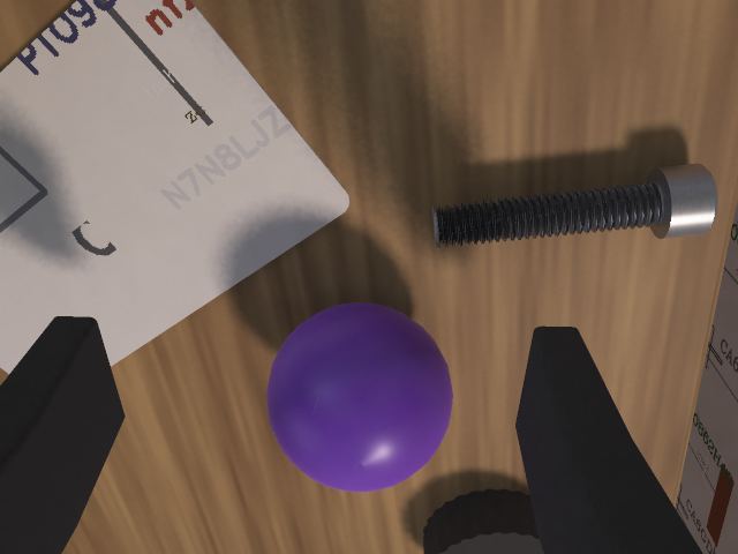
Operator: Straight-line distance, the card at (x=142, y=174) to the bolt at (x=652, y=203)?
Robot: That's roughly 8.9 centimetres.
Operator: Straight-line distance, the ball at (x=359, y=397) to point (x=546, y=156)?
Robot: That's roughly 5.4 centimetres.
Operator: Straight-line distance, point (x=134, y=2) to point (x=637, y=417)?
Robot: That's roughly 13.2 centimetres.
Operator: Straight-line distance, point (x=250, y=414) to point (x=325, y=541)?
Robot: That's roughly 4.8 centimetres.
